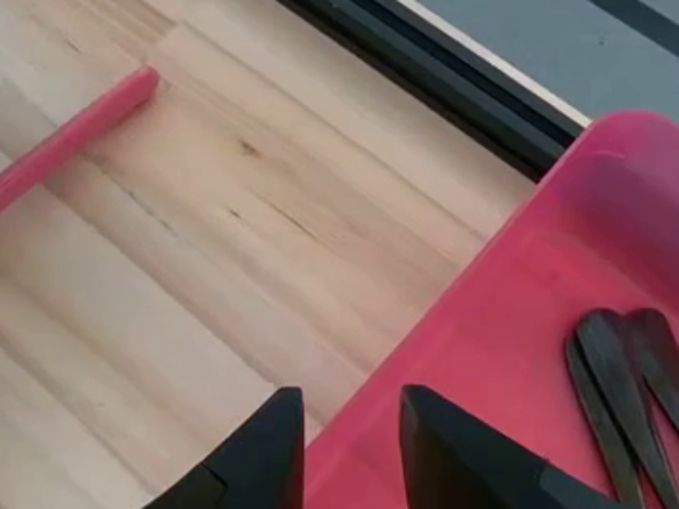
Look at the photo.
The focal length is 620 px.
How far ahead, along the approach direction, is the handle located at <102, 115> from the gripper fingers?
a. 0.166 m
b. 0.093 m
a
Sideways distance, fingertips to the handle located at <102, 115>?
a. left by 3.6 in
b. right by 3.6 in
a
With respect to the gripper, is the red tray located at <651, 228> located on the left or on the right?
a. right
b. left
a
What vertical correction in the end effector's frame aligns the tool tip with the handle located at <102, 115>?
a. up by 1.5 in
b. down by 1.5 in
a
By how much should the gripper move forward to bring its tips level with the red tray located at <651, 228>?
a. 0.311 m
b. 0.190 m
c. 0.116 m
c
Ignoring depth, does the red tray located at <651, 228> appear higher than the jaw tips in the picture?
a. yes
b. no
a
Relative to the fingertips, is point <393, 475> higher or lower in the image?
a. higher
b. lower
b
